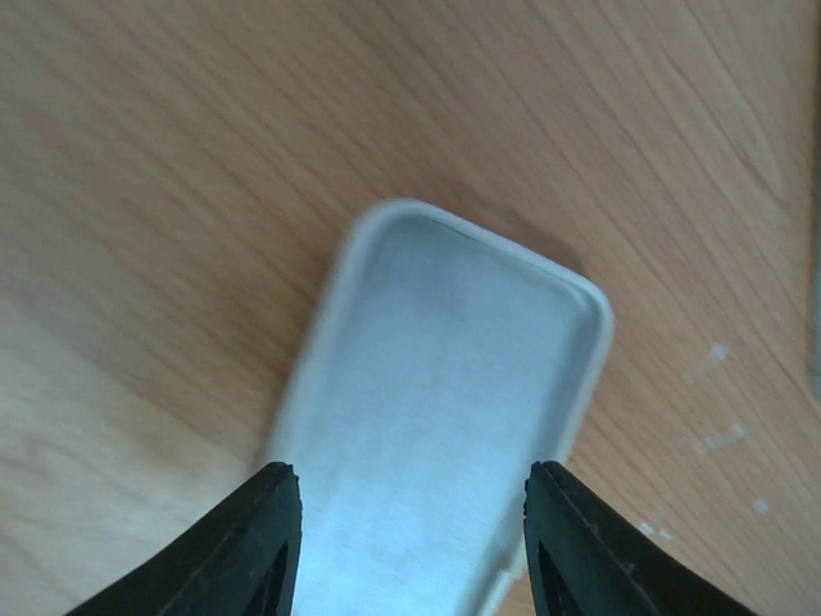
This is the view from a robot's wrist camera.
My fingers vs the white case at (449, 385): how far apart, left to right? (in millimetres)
10 right
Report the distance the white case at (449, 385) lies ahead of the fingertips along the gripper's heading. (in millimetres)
43
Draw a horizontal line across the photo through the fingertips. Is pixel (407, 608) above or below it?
below
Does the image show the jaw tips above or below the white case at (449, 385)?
below
